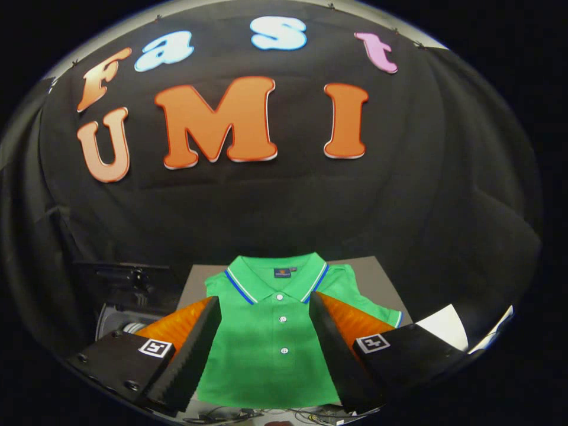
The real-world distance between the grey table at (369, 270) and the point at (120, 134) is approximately nine hundred sixty-nine millimetres.
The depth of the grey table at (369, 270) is three hundred seventy-six millimetres.
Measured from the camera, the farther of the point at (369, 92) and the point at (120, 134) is the point at (369, 92).
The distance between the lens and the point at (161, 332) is seventy-two millimetres.
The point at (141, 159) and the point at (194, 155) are two hundred thirty-six millimetres apart.
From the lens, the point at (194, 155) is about five hundred ninety-one millimetres away.
